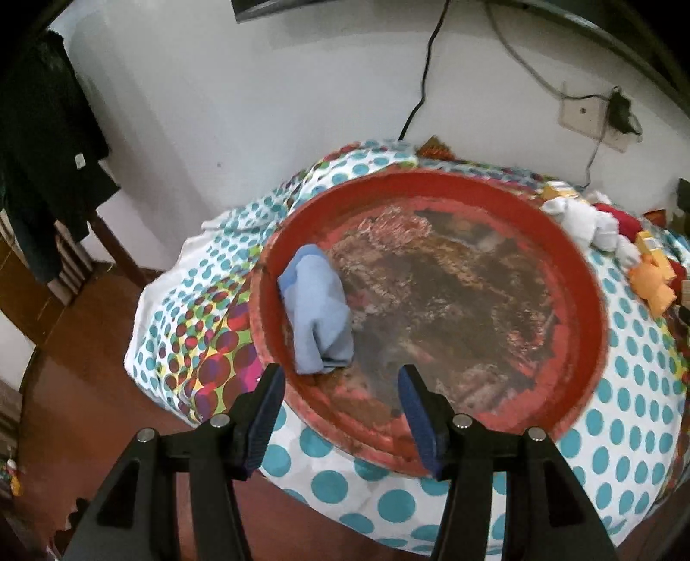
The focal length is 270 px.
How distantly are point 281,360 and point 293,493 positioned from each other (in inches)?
3.87

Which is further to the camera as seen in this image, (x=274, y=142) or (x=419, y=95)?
(x=274, y=142)

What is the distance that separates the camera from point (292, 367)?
0.186m

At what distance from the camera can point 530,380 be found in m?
0.162

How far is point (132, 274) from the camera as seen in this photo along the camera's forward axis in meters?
0.776

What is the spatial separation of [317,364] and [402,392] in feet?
0.255

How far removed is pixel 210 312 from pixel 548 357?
43.5cm

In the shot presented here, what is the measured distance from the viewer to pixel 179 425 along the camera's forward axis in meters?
0.785

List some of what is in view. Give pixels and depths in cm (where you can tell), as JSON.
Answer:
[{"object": "round red tray", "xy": [577, 276]}, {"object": "folded light-blue cloth", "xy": [317, 316], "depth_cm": 17.0}]

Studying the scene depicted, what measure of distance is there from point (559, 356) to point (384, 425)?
16.4 cm

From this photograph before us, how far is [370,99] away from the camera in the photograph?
367mm

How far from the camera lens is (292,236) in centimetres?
26.5

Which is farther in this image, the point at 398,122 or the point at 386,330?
the point at 398,122

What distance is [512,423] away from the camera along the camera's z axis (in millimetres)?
147

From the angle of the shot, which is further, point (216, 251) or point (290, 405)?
point (216, 251)

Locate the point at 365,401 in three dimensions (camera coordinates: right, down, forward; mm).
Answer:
(18, 74, 179)

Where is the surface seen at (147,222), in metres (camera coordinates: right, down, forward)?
(-0.808, -0.315, 0.856)

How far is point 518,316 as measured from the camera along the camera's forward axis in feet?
0.656
